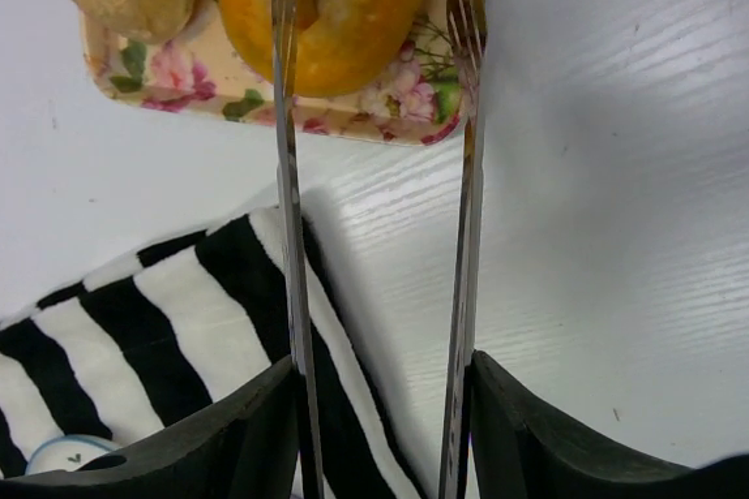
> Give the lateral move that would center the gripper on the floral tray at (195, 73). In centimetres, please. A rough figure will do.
10 left
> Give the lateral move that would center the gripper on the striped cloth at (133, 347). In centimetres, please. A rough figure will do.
17 left
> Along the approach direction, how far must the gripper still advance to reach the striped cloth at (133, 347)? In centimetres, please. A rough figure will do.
11
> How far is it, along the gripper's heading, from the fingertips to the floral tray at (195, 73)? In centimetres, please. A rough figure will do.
18
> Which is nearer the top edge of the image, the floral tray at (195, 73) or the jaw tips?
the floral tray at (195, 73)
